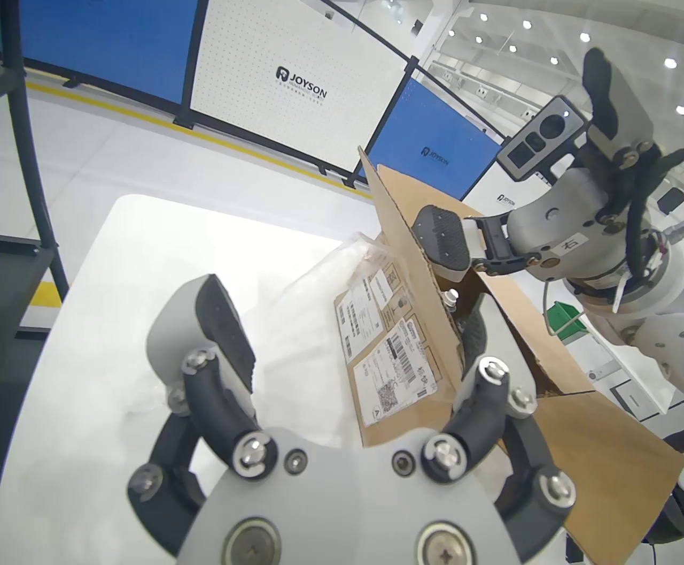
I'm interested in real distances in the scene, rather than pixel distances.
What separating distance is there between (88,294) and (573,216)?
43.6 cm

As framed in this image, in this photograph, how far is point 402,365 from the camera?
10.28 inches

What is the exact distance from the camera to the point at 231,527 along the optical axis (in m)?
0.047

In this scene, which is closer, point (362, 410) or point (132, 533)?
point (132, 533)

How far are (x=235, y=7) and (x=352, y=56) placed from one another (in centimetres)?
84.0

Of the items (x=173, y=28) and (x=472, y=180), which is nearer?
(x=173, y=28)

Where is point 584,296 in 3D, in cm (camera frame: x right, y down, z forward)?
(18.8, 1.1, 19.5)

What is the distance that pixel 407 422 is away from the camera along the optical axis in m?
0.242

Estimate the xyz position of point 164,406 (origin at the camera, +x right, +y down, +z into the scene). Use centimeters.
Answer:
(-17.6, 11.8, 23.4)

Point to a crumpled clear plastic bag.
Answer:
[320,268]

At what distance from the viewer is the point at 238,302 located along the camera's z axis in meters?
0.353

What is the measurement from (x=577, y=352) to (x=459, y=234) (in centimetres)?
320.5

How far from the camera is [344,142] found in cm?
233.8

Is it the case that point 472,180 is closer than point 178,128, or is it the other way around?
point 178,128

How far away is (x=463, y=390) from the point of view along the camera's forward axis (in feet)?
0.270

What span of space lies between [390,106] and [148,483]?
270.8cm

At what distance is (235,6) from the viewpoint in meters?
1.476

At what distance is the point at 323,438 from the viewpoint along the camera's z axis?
0.287 meters
